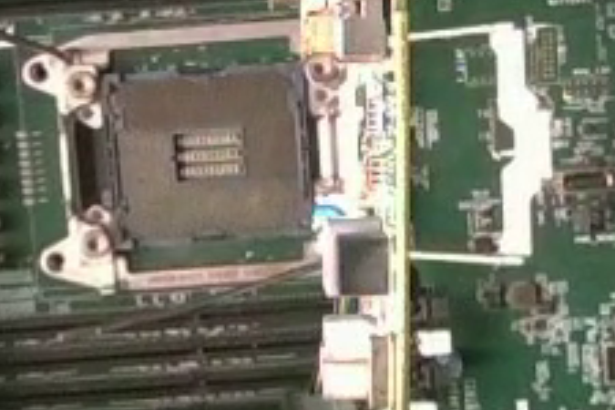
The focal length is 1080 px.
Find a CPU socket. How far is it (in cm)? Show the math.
Location: (181, 154)
Edge pixels: (112, 162), (308, 149)
Span in the image = √((308 − 112)² + (162 − 149)²) = 196 px
Real span ≈ 5.8 cm
Depth = focal length × real span ÷ span in the image = 1080 × 5.8 ÷ 196 = 32.0 cm
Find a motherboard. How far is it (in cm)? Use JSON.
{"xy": [564, 222], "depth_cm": 32.2}
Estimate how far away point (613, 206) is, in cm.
32.1
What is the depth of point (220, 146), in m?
0.316
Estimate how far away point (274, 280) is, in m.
0.319
